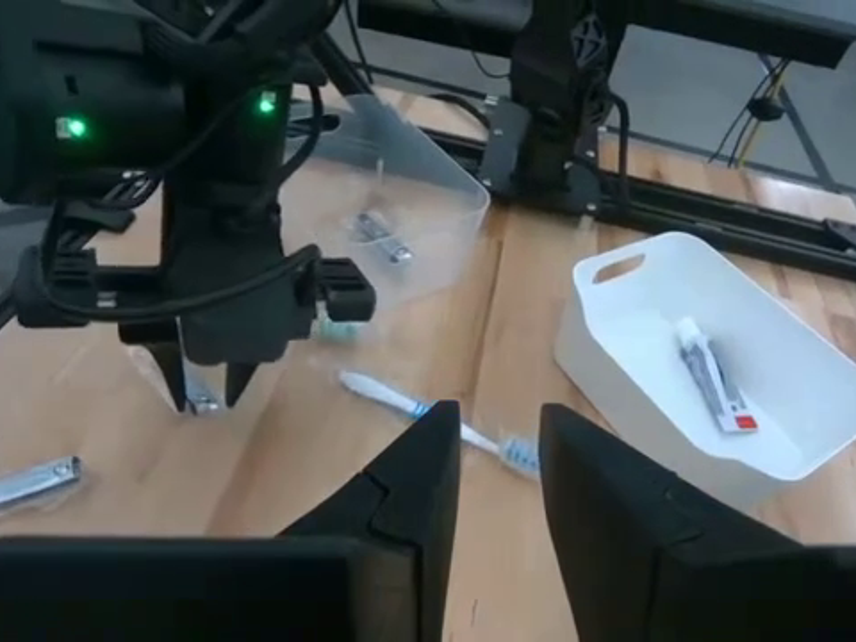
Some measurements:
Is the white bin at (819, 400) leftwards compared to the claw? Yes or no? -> No
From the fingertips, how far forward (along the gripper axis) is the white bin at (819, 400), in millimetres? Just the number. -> 267
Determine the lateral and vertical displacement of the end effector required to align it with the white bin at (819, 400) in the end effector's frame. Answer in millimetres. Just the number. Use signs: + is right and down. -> 247, 138
